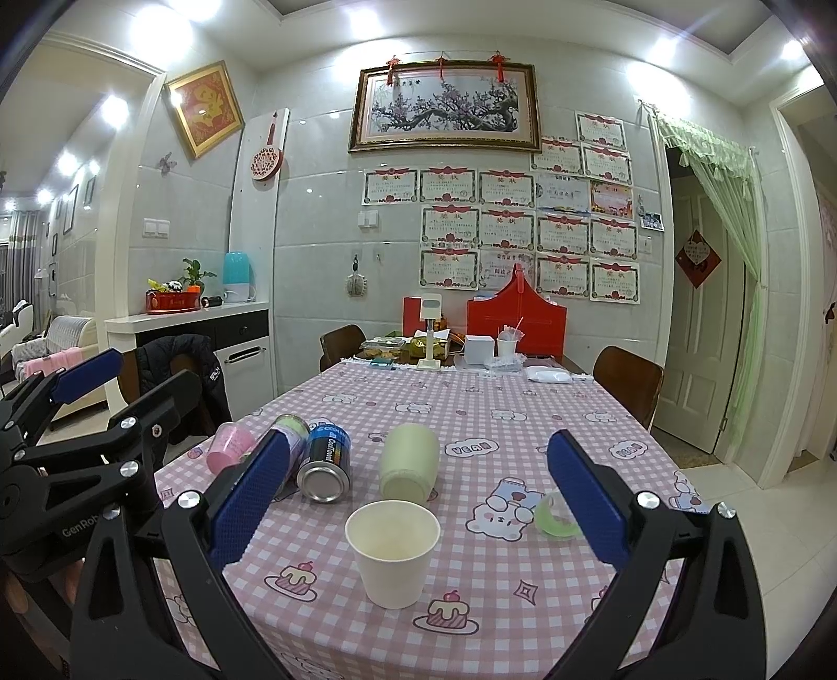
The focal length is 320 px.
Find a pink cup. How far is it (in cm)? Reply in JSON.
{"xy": [229, 448], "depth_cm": 37.4}
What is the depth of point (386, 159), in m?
1.444
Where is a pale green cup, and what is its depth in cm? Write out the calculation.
Location: (407, 461)
Edges: (379, 458), (438, 467)
Span in the image = sqrt((438 - 379)^2 + (467 - 458)^2) = 60 px
Real span ≈ 7.3 cm
Depth = focal length * real span / span in the image = 320 * 7.3 / 60 = 38.9 cm
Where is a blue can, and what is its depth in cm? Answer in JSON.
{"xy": [326, 463], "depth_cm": 35.1}
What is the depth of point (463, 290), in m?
1.488
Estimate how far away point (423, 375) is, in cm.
95.3
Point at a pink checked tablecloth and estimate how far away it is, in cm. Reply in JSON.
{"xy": [497, 602], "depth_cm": 21.7}
